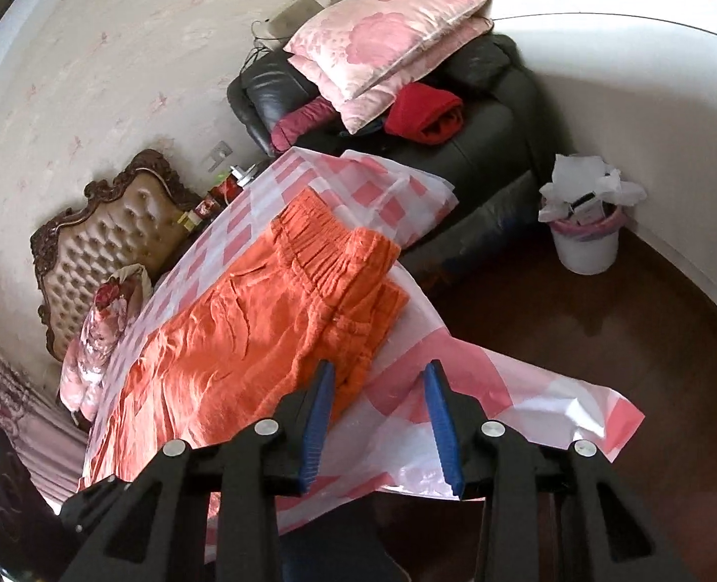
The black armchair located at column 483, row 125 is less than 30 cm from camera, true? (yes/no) no
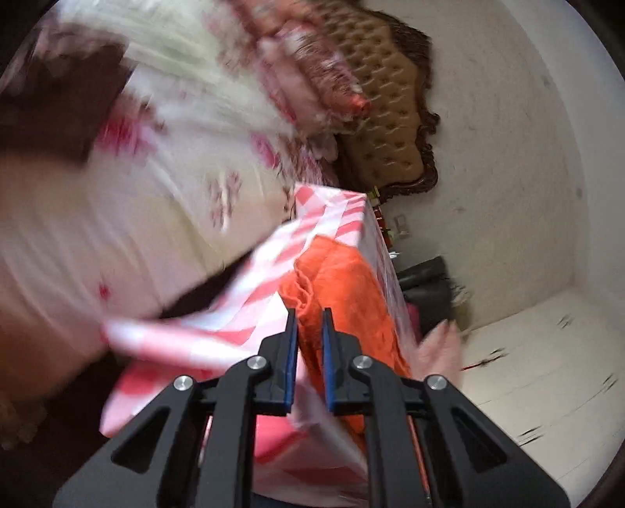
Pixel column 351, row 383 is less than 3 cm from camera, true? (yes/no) no
